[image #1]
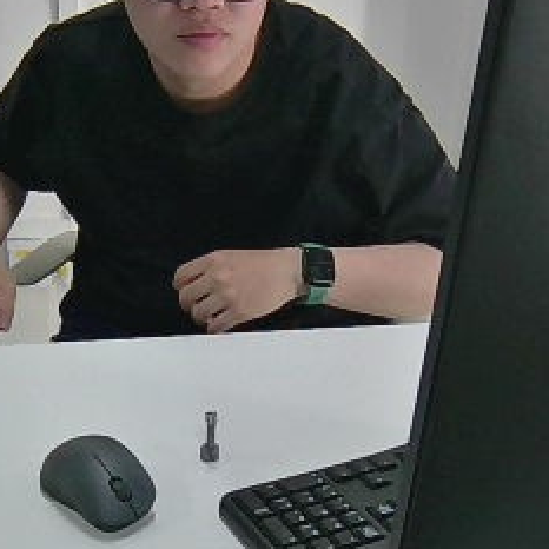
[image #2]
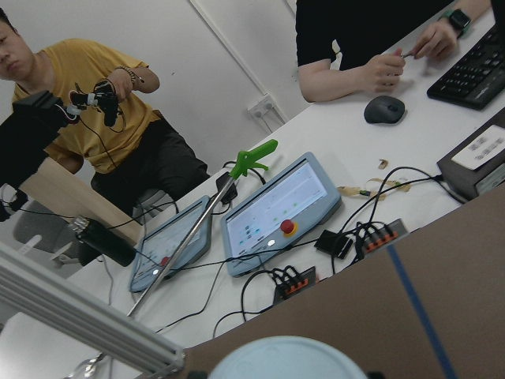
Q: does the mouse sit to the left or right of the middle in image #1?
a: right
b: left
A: b
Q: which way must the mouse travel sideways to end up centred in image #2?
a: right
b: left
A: b
